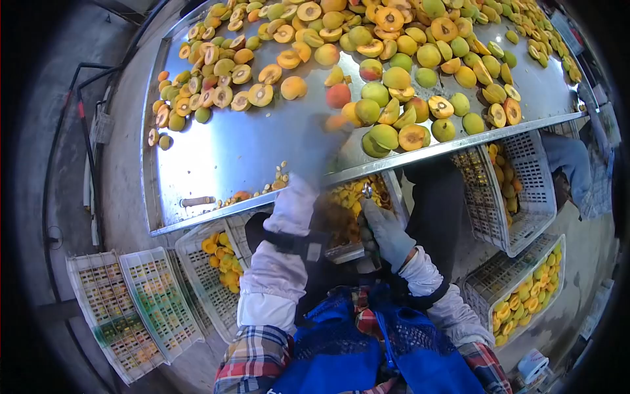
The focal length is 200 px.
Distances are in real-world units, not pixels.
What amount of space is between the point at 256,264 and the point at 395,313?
0.768 feet

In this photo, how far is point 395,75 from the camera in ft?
1.173

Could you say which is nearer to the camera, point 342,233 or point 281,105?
point 281,105

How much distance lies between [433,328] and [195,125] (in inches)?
30.73

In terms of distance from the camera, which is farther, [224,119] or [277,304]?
[224,119]

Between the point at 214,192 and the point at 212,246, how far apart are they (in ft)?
1.567

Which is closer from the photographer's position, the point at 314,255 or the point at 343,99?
the point at 314,255

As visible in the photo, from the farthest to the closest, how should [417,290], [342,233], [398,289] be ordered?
[342,233]
[398,289]
[417,290]

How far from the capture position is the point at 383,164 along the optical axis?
1.186ft

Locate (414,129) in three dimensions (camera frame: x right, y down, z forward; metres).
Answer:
(0.176, -0.123, 0.341)

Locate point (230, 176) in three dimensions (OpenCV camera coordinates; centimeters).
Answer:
(-24.1, -4.5, 49.1)

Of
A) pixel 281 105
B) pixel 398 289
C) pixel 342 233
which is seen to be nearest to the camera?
pixel 398 289

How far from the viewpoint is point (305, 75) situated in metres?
0.445

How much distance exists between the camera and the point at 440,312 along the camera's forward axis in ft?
0.867

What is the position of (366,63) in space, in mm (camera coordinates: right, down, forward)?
(101, -298, 384)

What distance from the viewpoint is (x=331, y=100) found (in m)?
0.404

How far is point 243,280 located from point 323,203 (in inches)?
16.52

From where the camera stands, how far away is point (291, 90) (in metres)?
0.419

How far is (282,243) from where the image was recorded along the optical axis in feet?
1.021

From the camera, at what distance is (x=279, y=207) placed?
0.327 meters

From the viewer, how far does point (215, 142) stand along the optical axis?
0.508 m

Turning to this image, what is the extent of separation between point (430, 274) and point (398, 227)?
4.13 inches

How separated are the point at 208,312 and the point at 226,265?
9.59 inches
